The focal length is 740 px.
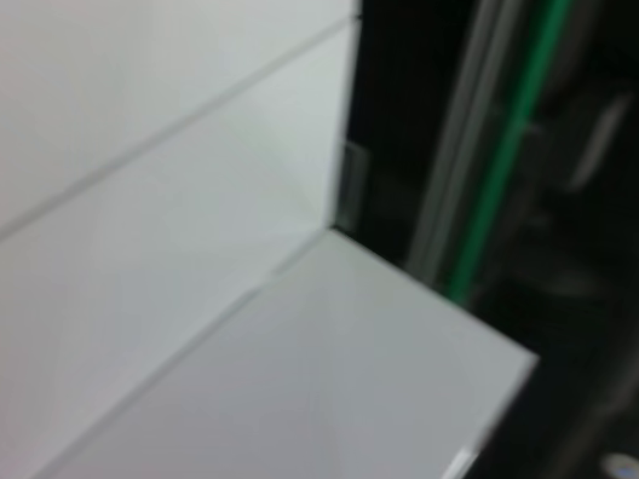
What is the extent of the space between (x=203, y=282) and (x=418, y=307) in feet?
1.233

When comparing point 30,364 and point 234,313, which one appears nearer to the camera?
point 30,364

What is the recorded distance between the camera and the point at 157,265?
881 mm

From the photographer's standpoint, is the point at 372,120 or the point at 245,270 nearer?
the point at 245,270

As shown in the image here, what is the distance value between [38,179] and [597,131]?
2.405m

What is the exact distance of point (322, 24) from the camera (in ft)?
3.043

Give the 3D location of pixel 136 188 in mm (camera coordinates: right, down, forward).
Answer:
(-192, -54, 766)

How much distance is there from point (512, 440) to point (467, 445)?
343.4 centimetres

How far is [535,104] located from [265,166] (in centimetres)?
193.7

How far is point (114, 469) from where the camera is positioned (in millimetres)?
892

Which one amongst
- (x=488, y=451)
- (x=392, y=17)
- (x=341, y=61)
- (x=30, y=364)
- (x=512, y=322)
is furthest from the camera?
(x=488, y=451)

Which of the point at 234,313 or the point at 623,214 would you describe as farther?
the point at 623,214

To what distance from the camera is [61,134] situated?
63.5 cm

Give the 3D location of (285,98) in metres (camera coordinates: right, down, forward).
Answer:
(-0.044, -0.180, 0.941)

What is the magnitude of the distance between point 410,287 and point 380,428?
28.4cm

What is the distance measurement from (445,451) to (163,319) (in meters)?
0.425

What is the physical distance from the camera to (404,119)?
3032 mm

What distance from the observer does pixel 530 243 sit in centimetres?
322.4

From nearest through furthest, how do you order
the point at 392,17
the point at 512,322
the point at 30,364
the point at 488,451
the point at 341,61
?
1. the point at 30,364
2. the point at 341,61
3. the point at 392,17
4. the point at 512,322
5. the point at 488,451

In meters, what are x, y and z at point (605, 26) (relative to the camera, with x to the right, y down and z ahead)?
(0.943, -0.706, 2.516)

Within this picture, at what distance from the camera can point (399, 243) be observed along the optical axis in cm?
349.6

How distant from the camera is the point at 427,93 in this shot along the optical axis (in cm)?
288.8

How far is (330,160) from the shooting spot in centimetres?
116.4
